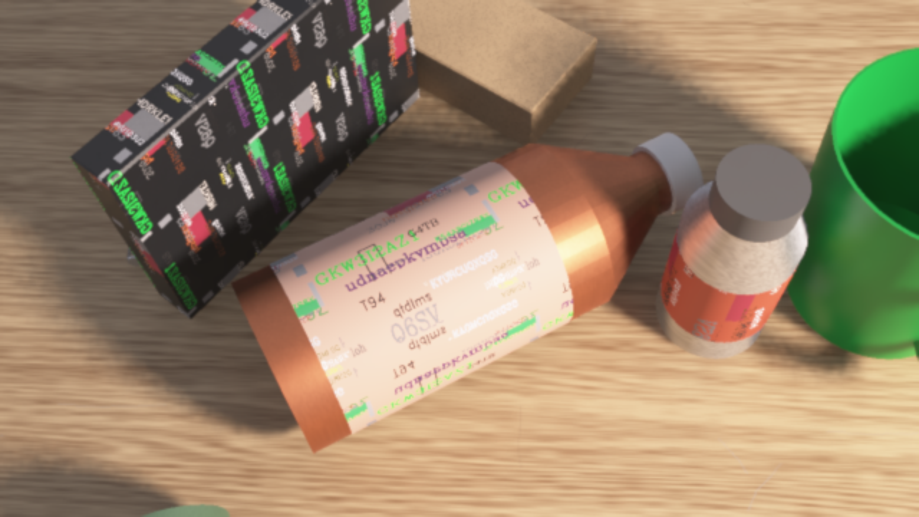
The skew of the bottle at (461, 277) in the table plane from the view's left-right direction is 28°.
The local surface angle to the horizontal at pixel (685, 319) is 90°.
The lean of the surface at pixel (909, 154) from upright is 5°.
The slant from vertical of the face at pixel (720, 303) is 0°.
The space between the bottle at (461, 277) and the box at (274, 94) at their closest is 25 mm.
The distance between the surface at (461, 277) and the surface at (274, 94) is 100 mm.
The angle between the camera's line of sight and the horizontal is 60°.
